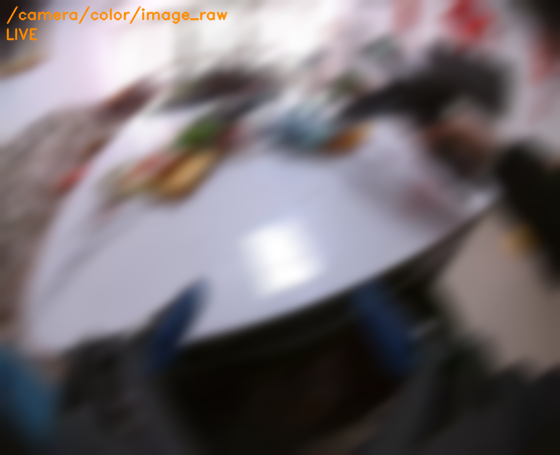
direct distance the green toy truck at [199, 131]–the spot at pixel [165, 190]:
13.5cm.
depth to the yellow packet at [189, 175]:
24.8cm.
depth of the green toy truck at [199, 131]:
31.1cm.
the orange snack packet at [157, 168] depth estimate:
25.6cm.
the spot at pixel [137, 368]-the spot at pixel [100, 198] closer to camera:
The spot at pixel [137, 368].
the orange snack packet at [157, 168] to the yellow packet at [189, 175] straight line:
5.8cm.
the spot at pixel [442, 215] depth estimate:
22.3cm.
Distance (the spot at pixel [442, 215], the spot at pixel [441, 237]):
4.8cm.
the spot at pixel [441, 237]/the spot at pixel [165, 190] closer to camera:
The spot at pixel [441, 237].
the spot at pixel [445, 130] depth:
17.8cm.
